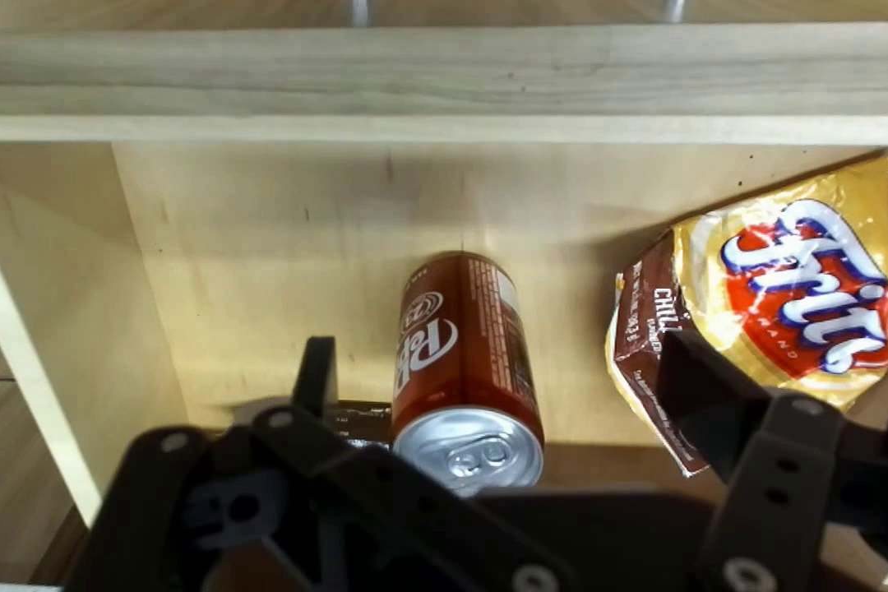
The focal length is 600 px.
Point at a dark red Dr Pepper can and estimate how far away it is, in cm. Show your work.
Location: (461, 354)
Opposite edges: (393, 383), (528, 363)
Span in the image = sqrt((528 - 393)^2 + (383 - 363)^2) = 136 px
Real span ≈ 5.3 cm
Depth = focal length * real span / span in the image = 600 * 5.3 / 136 = 23.4 cm
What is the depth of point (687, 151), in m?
0.252
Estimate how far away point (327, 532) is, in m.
0.096
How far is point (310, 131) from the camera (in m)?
0.150
